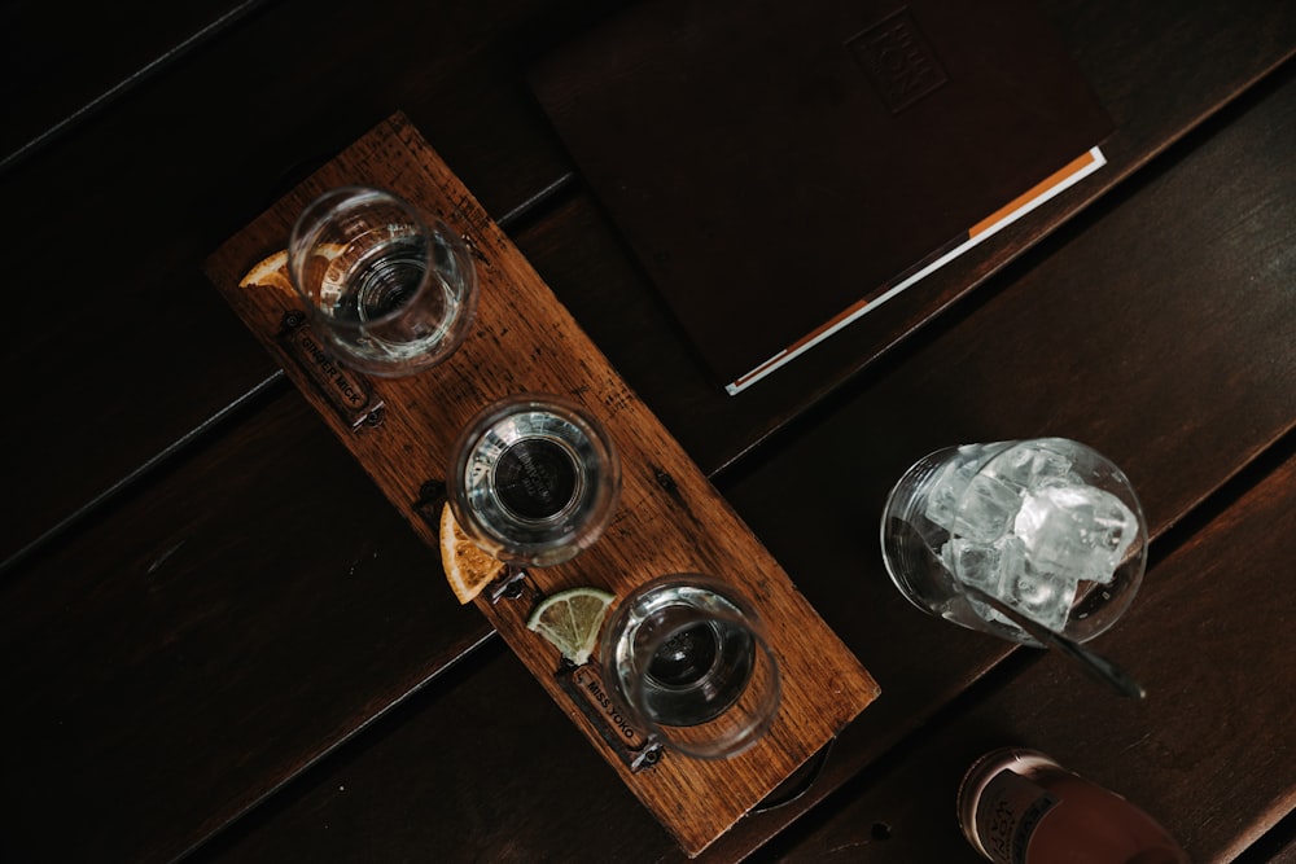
Q1. Where along the depth axis is the metal clasp on board @ column 329, row 373, counting from the camera? Answer in a sentence.
A1. The estimated depth of the metal clasp on board @ column 329, row 373 from the camera is 493 millimeters.

Q2. Where along the depth axis is the glass rim @ column 415, row 216, counting from the camera? Answer in a sentence.
A2. The estimated depth of the glass rim @ column 415, row 216 from the camera is 453 millimeters.

Q3. Where along the depth axis is the ice cube @ column 1076, row 530, counting from the camera? Answer in a sentence.
A3. The estimated depth of the ice cube @ column 1076, row 530 from the camera is 479 millimeters.

